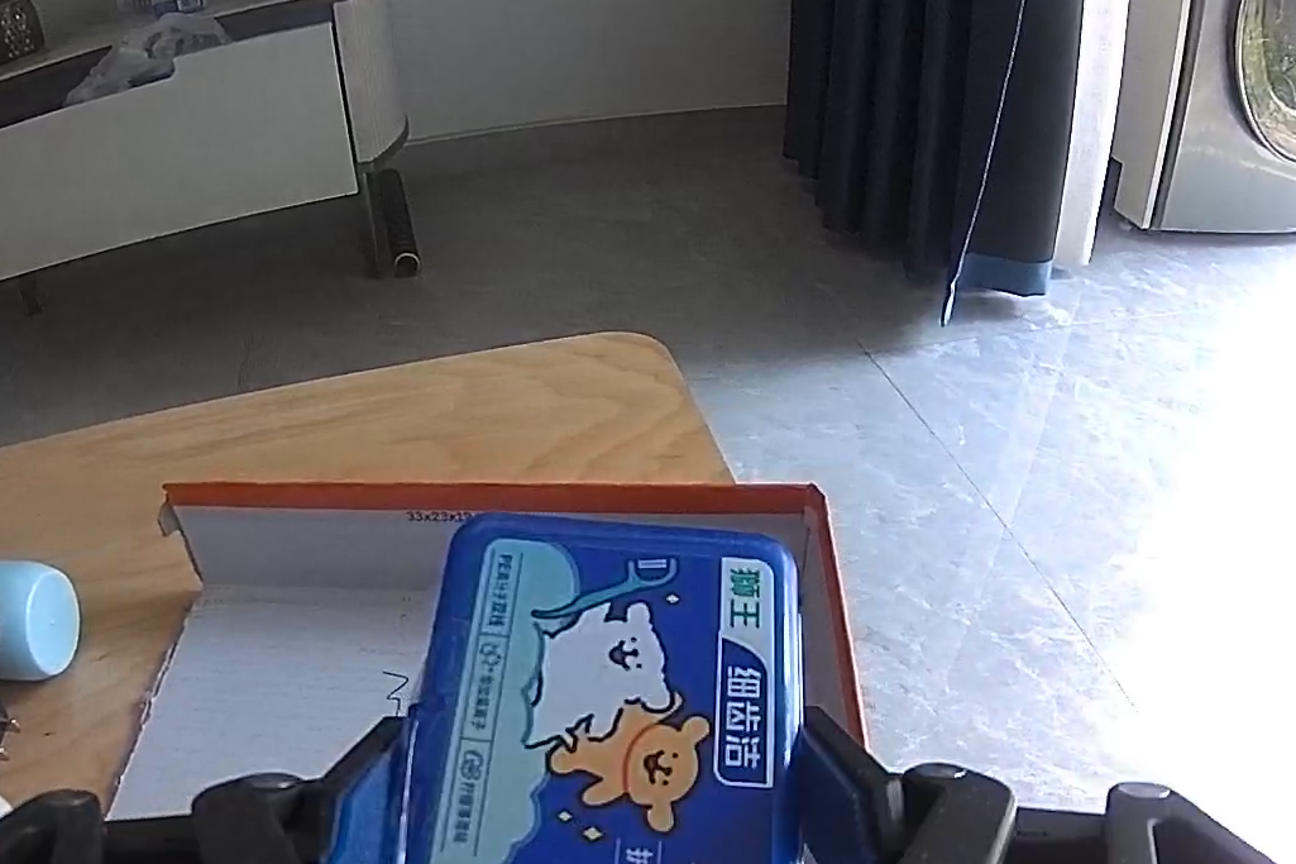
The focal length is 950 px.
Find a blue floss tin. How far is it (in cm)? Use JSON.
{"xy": [601, 829], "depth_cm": 11.3}
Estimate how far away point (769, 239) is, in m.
1.34
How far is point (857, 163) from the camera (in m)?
1.25
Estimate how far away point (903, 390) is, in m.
1.06
